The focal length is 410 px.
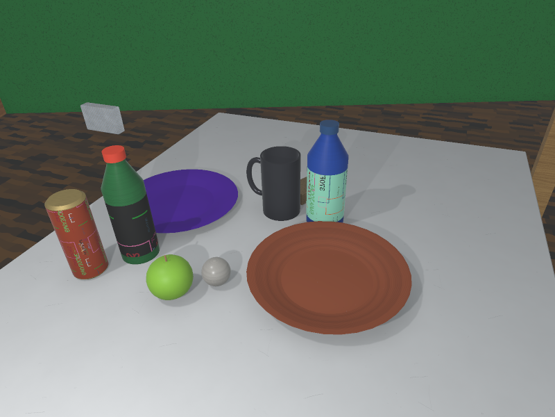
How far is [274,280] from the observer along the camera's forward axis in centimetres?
59.8

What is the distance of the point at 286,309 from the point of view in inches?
21.45

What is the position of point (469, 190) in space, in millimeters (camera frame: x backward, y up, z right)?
(-805, 35, 381)

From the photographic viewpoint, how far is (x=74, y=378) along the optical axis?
1.576ft

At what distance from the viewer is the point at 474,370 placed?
47.6 centimetres

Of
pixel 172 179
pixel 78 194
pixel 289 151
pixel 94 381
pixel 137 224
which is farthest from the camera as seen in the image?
pixel 172 179

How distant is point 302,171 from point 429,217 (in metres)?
0.29

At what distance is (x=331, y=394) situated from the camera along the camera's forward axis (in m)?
0.46

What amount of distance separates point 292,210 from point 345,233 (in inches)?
4.32

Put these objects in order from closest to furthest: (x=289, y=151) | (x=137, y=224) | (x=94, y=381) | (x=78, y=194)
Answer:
1. (x=94, y=381)
2. (x=78, y=194)
3. (x=137, y=224)
4. (x=289, y=151)

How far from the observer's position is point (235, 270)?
2.067 feet

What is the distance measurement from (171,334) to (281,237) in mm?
230

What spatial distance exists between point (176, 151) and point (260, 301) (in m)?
0.56

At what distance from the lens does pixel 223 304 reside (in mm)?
571

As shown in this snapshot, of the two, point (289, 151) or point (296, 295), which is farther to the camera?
point (289, 151)

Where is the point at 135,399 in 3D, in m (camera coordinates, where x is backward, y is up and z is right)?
(-0.456, -0.215, -0.159)

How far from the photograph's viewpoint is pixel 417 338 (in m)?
0.52

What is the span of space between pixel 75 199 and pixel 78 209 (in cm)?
1.5

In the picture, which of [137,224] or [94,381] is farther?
[137,224]

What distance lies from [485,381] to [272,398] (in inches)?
9.61

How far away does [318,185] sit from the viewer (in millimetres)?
664

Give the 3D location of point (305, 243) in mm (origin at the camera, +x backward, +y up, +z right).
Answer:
(-666, -57, 46)
